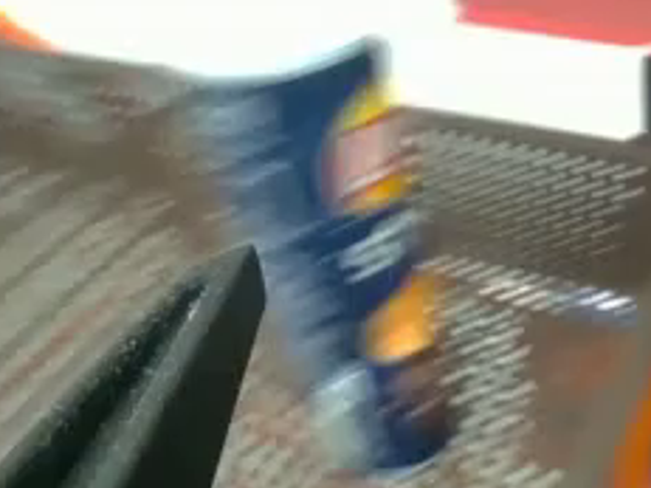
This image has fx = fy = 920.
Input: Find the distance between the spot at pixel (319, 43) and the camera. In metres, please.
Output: 0.298 m
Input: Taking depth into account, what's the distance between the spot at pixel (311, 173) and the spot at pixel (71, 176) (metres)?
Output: 0.351 m
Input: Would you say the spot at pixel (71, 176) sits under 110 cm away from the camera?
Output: yes
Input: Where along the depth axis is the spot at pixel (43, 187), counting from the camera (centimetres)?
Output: 63.5 cm
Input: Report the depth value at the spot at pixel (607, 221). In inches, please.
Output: 18.1 in
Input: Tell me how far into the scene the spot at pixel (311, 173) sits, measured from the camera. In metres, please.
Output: 0.318 m
